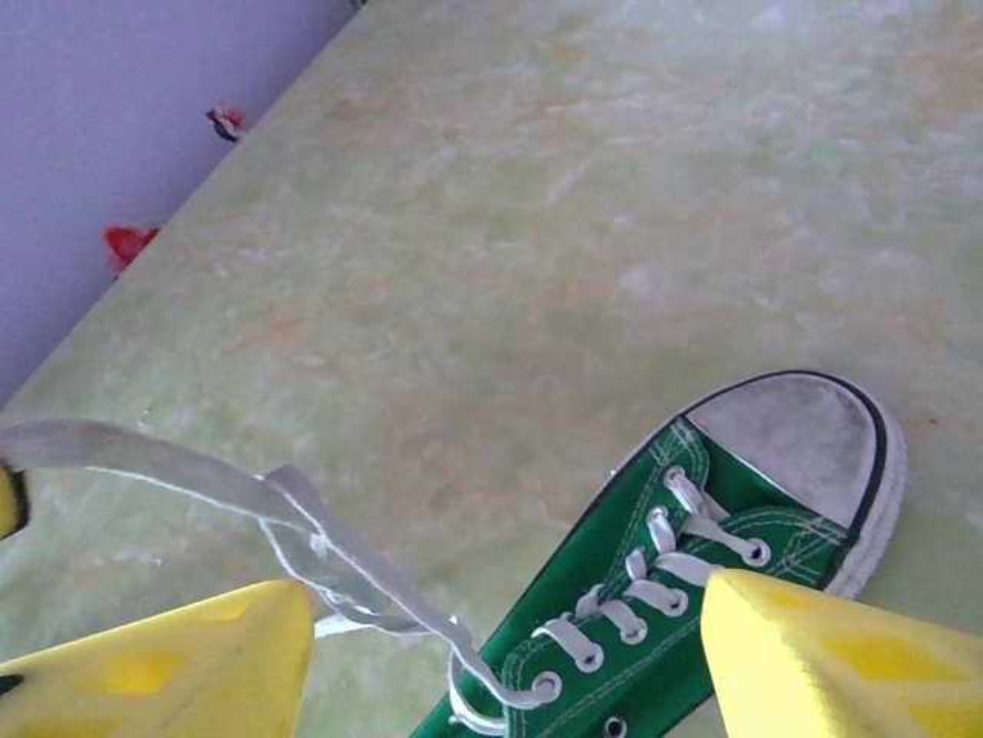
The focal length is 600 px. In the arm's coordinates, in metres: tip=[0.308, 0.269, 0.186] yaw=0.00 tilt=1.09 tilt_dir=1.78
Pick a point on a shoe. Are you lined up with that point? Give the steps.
Shoe: pixel (678, 609)
Going straight down, the gripper lands at: (664, 697)
Offset right in the image ≈ 0.010 m
Offset up in the image ≈ 0.024 m
Image right, in the arm's axes = (cos(yaw), sin(yaw)) = (cos(0.00), sin(0.00)) = (1.000, 0.000)
Image up, in the arm's axes = (-sin(yaw), cos(yaw)) = (0.000, 1.000)
Move = offset right × image right + offset up × image up = 0.010 × (1.000, 0.000) + 0.024 × (0.000, 1.000) = (0.010, 0.024) m
Target = tip + move = (0.308, 0.269) + (0.010, 0.024) = (0.318, 0.293) m
Distance to move = √(0.010² + 0.024²) = 0.026 m
Lined up (within 0.02 m)? 0.026 ≥ 0.02, so no
